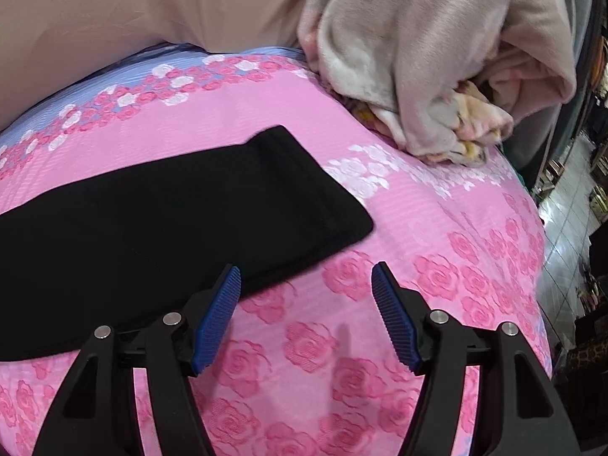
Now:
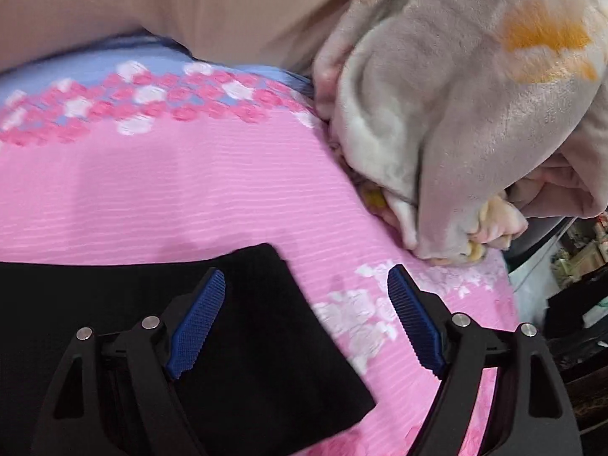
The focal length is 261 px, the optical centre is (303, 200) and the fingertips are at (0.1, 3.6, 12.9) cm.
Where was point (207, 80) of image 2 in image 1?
[222, 64]
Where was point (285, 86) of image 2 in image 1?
[282, 57]
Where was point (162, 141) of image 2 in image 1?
[198, 104]
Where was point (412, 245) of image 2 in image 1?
[402, 142]
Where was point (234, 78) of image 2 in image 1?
[243, 59]
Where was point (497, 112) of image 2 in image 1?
[430, 22]
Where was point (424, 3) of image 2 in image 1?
out of view
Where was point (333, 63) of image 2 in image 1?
[310, 29]
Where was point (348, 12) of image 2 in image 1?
out of view
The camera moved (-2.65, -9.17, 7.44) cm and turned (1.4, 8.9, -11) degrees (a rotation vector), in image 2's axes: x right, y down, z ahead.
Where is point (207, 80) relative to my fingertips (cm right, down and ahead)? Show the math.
Same point in image 1: (222, 64)
Lens distortion: too large to triangulate
Depth by eye ≈ 27.3 cm
Right of the camera ≈ -11.5 cm
Down from the camera ≈ -14.3 cm
Offset = (right, down, depth) - fingertips = (-11.5, -14.3, 27.3) - (0.1, 3.6, 12.9) = (-11.6, -17.9, 14.4) cm
Between the fingers? no
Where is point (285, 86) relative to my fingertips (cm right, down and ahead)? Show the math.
Same point in image 1: (282, 57)
Lens distortion: too large to triangulate
Depth by eye ≈ 31.5 cm
Right of the camera ≈ -2.4 cm
Down from the camera ≈ -14.7 cm
Offset = (right, down, depth) - fingertips = (-2.4, -14.7, 31.5) - (0.1, 3.6, 12.9) = (-2.5, -18.3, 18.6) cm
Between the fingers? no
